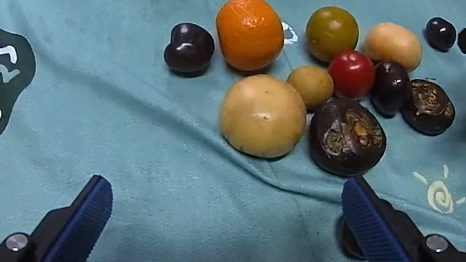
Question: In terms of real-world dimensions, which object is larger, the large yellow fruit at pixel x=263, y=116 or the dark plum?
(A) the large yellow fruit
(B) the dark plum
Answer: A

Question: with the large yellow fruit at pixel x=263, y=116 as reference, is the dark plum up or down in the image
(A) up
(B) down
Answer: A

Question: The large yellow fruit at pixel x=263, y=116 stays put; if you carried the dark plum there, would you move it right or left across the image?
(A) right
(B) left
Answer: A

